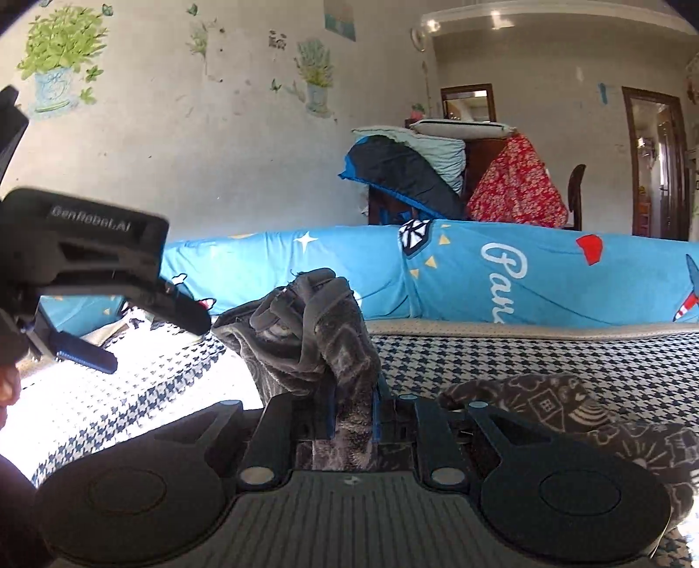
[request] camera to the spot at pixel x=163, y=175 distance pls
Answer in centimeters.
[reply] That's 88.0 centimeters.
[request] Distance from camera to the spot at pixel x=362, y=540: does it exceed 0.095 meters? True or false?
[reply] false
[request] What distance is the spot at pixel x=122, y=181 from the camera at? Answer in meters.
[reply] It's 0.766 meters away.
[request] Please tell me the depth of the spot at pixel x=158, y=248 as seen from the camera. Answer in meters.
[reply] The spot at pixel x=158, y=248 sits about 0.099 meters away.
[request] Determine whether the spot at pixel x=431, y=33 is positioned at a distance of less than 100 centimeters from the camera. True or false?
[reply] false
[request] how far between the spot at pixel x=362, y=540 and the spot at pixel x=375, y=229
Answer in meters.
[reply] Around 0.570 meters, point to point.
